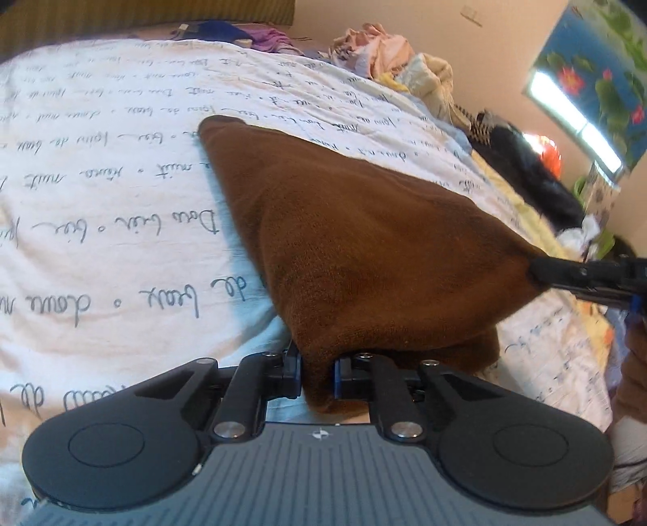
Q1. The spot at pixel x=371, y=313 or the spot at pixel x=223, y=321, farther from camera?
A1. The spot at pixel x=223, y=321

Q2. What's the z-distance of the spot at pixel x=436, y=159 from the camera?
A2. 419 mm

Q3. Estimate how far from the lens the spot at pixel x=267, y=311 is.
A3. 166 mm

